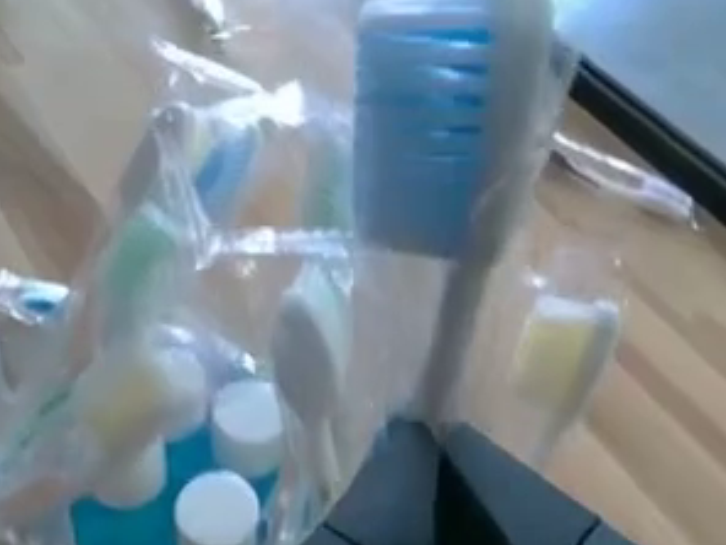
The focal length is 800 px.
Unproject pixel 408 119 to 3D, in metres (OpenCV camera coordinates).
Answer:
(0.006, -0.020, 0.105)

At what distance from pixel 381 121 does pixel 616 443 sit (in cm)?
29.6

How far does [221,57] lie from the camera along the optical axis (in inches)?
20.35

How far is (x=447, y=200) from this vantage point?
10.5 centimetres

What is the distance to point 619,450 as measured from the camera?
0.36m

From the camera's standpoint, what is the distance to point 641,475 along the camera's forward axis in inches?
13.80

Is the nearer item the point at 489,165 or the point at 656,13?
the point at 489,165

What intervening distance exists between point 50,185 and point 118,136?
0.173 feet

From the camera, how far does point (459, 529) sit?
0.09 m

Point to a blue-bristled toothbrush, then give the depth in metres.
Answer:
(442, 94), 0.103 metres

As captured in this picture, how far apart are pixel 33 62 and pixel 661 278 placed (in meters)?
0.39

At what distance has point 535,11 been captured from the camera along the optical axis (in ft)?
0.33

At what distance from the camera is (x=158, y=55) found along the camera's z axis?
50.7 cm

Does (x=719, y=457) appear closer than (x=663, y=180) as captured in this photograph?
Yes

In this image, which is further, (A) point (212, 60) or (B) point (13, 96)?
(A) point (212, 60)

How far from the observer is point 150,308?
19.0cm

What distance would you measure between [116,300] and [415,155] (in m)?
0.11

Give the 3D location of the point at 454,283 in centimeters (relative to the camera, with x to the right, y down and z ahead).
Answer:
(1.2, 0.2, 10.6)
